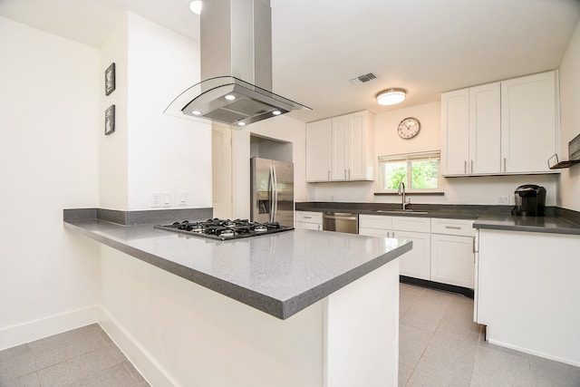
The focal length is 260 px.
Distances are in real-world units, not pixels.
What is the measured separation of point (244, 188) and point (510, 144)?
3.13 metres

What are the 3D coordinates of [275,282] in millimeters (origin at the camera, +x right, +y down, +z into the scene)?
(-39, 231, 678)

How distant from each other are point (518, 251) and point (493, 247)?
146mm

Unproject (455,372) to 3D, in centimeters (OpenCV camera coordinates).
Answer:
(105, 114, 166)

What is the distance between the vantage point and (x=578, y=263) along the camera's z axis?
170cm

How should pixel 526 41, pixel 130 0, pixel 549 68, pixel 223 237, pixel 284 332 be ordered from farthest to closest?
pixel 549 68 → pixel 526 41 → pixel 130 0 → pixel 223 237 → pixel 284 332

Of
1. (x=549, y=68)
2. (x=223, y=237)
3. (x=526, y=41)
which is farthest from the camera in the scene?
(x=549, y=68)

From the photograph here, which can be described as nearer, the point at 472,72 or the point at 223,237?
the point at 223,237

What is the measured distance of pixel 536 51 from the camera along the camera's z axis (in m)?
2.32

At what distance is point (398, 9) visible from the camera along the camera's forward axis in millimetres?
1829

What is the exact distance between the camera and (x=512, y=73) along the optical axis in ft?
8.98

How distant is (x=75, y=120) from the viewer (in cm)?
223

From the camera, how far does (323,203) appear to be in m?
4.71

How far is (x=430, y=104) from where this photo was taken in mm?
3643

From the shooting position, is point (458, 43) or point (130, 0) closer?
point (130, 0)

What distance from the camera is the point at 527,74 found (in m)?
2.75

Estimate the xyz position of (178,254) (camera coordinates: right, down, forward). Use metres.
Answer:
(-0.42, 0.23, 0.99)

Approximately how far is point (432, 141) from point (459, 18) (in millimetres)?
1977

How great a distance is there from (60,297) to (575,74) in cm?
455

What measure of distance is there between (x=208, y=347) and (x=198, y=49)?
2.28m

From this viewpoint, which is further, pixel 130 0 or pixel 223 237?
pixel 130 0

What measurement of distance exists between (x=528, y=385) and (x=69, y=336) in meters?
3.21

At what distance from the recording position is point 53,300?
7.00ft
